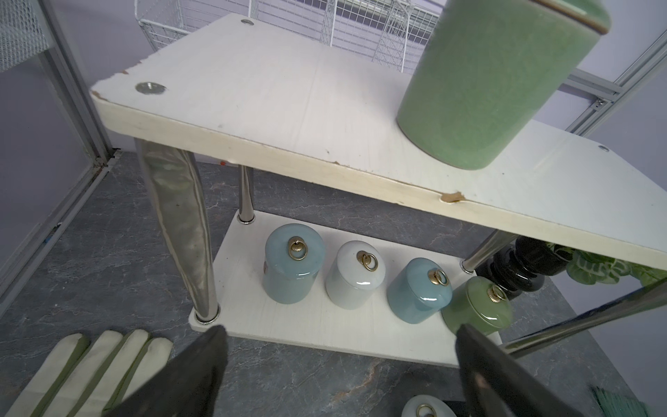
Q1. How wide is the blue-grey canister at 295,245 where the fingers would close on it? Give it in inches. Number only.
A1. 2.9

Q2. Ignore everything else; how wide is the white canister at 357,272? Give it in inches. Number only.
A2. 2.7

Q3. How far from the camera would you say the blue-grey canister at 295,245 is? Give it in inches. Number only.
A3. 11.9

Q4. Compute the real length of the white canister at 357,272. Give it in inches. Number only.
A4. 3.9

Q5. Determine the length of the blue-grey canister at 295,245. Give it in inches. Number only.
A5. 4.3

